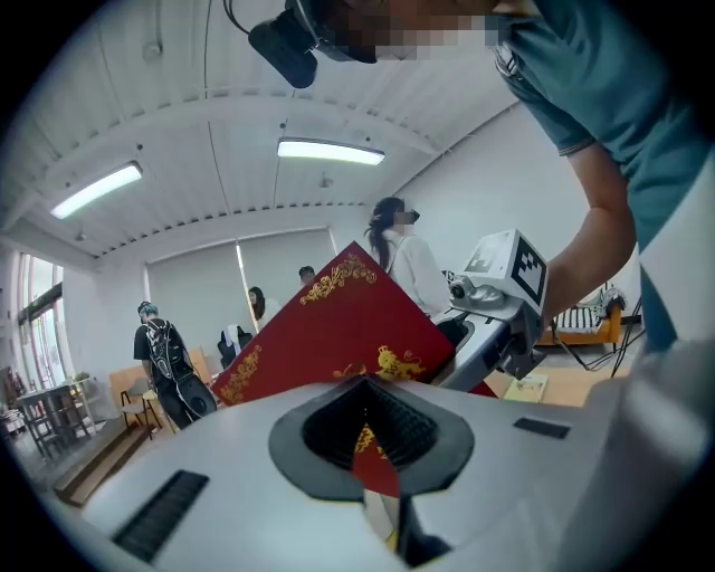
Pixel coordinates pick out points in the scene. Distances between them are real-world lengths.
The estimated distance from the spot at column 320, row 238 to the spot at column 221, row 276 is 1.86 m.
The estimated distance from the spot at column 419, row 160 to the spot at column 282, row 207 is 2.33 m.
The estimated distance from the spot at column 334, row 199 to the spot at column 329, row 181 is 1.08 m.
In the depth comparison of the spot at column 282, row 207 and the spot at column 288, row 149, the closer one is the spot at column 288, row 149.
